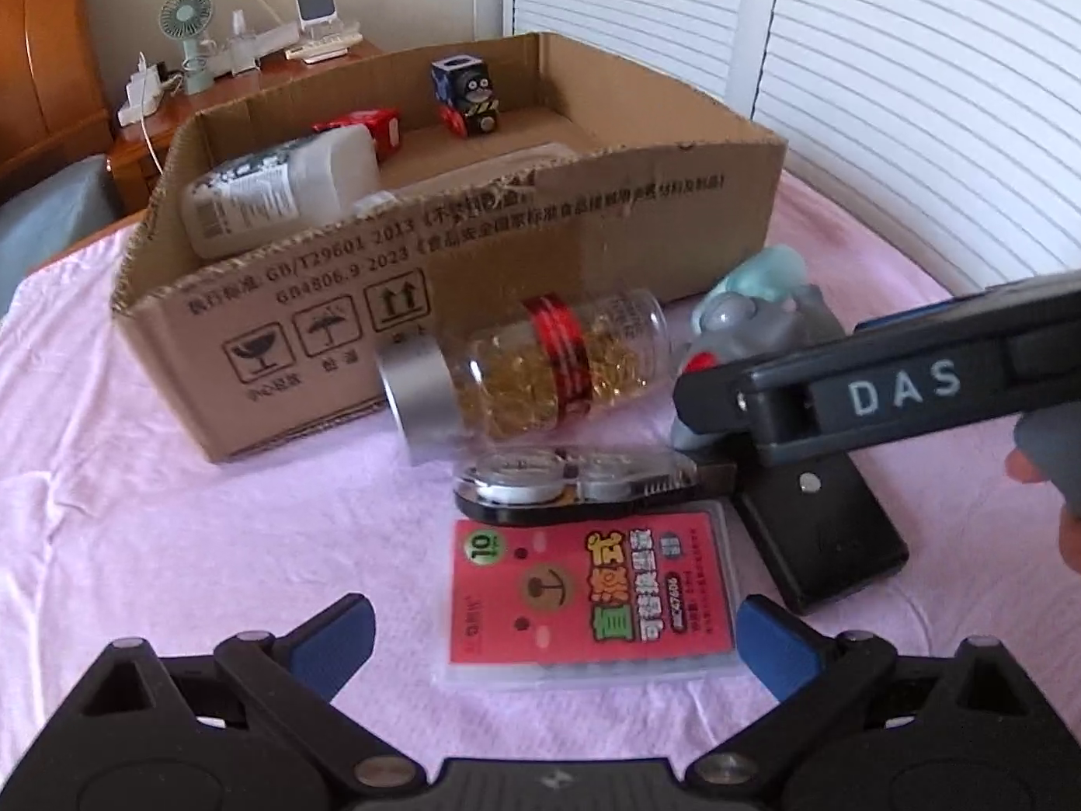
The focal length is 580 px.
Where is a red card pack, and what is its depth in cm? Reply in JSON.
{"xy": [637, 588], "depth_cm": 15.8}
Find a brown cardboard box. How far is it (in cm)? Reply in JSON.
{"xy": [663, 199], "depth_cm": 18.9}
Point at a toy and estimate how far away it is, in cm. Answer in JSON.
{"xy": [460, 80], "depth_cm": 29.4}
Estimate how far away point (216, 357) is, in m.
0.15
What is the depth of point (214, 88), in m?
0.69
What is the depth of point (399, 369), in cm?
16.3
